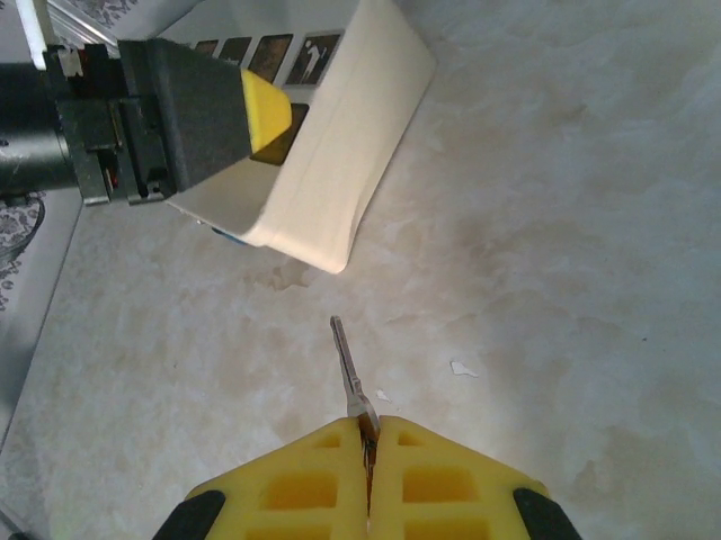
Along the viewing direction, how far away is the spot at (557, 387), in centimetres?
About 20.8 centimetres.

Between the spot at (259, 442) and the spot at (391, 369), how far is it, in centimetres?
About 11.9 centimetres.

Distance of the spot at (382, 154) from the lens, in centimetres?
About 30.0 centimetres.

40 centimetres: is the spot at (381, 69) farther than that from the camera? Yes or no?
No.

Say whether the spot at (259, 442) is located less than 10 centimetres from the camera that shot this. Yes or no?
No.

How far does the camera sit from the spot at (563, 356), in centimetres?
About 21.0 centimetres.

